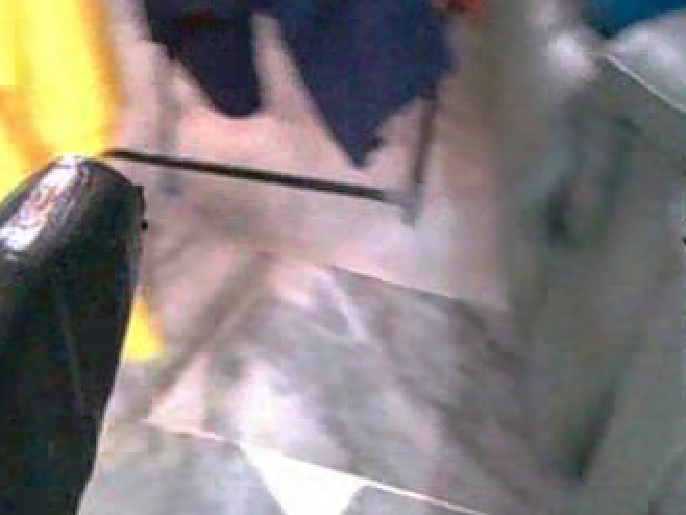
Q: Guess how far the spot at pixel (211, 311) is from the lens.
A: Its depth is about 108.1 cm.
Q: Guess how far the spot at pixel (453, 311) is from the lens.
A: Its depth is about 111.8 cm.
Q: Guess how far the spot at pixel (626, 82) is from the lens.
A: Its depth is about 68.8 cm.
Q: Guess how far the spot at pixel (65, 23) is from the lens.
A: Its depth is about 55.9 cm.
Q: Guess how far the spot at pixel (44, 109) is from the lens.
A: Its depth is about 58.9 cm.
Q: Guess how far the spot at pixel (9, 142) is from the lens.
A: Its depth is about 70.6 cm.
Q: If I drew a straight line from the spot at pixel (453, 311) to the spot at pixel (211, 311), how long would it be?
A: Estimated: 31.4 cm.
